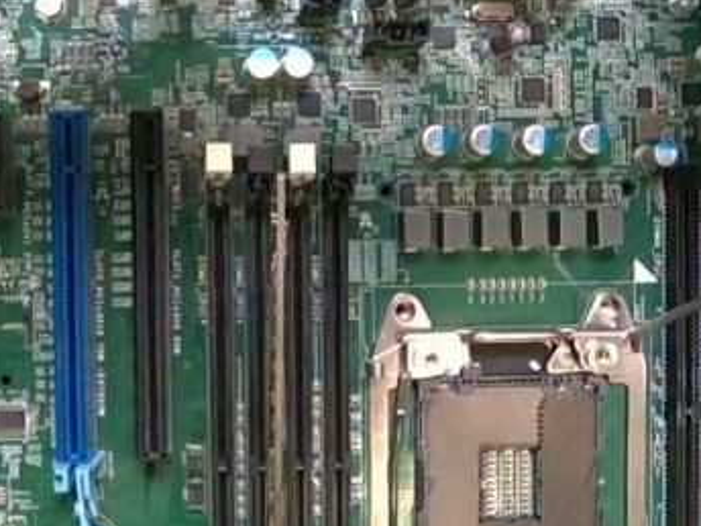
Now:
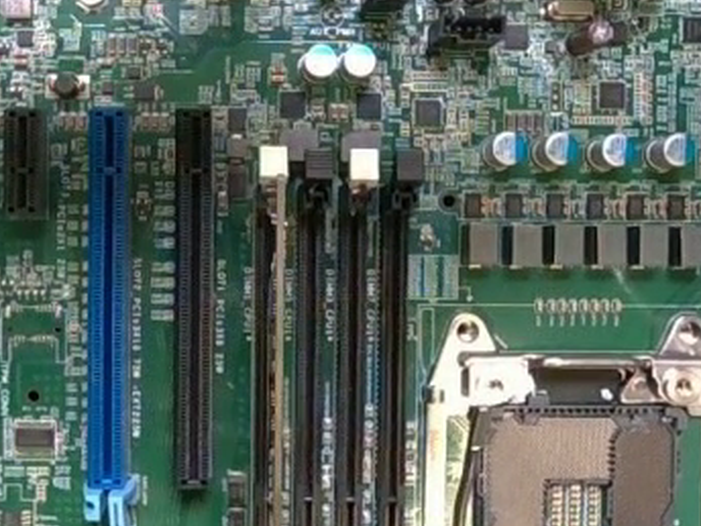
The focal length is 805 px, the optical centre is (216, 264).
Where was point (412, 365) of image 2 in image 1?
[355, 343]
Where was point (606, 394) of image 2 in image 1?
[534, 365]
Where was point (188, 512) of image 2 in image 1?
[151, 484]
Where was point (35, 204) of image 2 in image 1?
[2, 202]
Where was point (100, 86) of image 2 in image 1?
[60, 91]
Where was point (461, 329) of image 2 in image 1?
[399, 308]
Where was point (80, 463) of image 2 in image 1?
[50, 441]
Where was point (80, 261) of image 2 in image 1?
[45, 254]
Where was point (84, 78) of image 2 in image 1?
[45, 84]
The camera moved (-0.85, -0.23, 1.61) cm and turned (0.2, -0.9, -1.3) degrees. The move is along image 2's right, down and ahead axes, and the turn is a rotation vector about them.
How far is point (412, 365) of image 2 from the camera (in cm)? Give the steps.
Same point in image 1: (355, 343)
Lens distortion: small
Without the rotation = (355, 343) rotated by (-0.2, 0.9, 1.3) degrees = (366, 349)
Shift in x = 366 - 412 = -46 px
Pixels from centre = 366 - 216 = 150 px
Depth = (focal length × move right - pixels from centre × move ahead) / shift = (805 × (-0.85) - 150 × 1.61) / (-46) = (-684.25 - 241.5) / (-46) = -925.75 / (-46) = 20.1 cm
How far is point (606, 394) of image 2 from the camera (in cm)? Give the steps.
Same point in image 1: (534, 365)
Lens distortion: small
Without the rotation = (534, 365) rotated by (-0.2, 0.9, 1.3) degrees = (546, 376)
Shift in x = 546 - 606 = -60 px
Pixels from centre = 546 - 216 = 330 px
Depth = (focal length × move right - pixels from centre × move ahead) / shift = (805 × (-0.85) - 330 × 1.61) / (-60) = (-684.25 - 531.3) / (-60) = -1215.55 / (-60) = 20.3 cm
